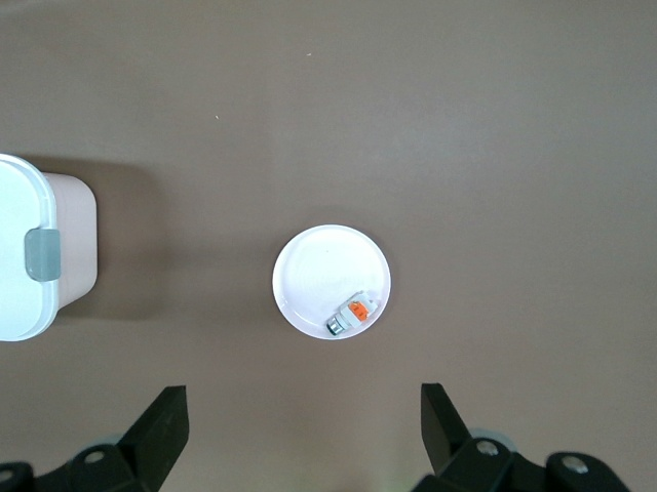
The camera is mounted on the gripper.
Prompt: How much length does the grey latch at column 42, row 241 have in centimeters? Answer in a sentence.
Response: It's 6.2 cm long.

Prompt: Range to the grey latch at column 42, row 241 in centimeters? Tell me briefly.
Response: Around 47.3 cm.

